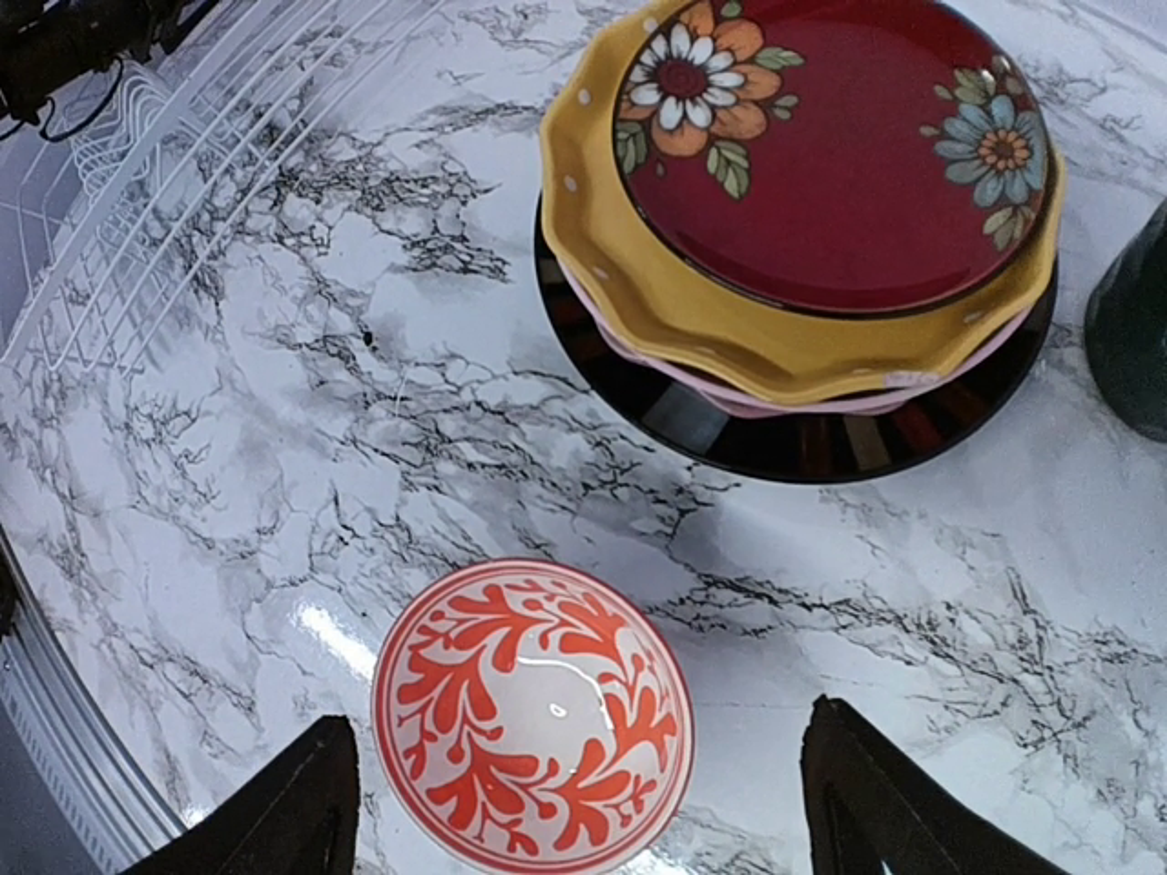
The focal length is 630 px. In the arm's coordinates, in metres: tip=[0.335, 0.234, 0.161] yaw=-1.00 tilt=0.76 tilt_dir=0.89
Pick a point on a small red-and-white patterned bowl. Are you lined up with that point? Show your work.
Small red-and-white patterned bowl: at (533, 715)
Where the gripper would land if lowered vertically: (665, 673)
Error right in the picture ≈ -0.058 m
Error up in the picture ≈ -0.024 m
Picture right, in the arm's axes = (cos(yaw), sin(yaw)) = (cos(-1.00), sin(-1.00)) = (0.540, -0.841)
Picture up, in the arm's axes = (-sin(yaw), cos(yaw)) = (0.841, 0.540)
Move = error right × picture right + error up × picture up = -0.058 × (0.540, -0.841) + (-0.024) × (0.841, 0.540) = (-0.052, 0.036) m
Goal = tip + move = (0.335, 0.234) + (-0.052, 0.036) = (0.283, 0.270) m
Length of the move = √((-0.052)² + 0.036²) = 0.063 m
Lined up (within 0.02 m)? 0.063 ≥ 0.02, so no
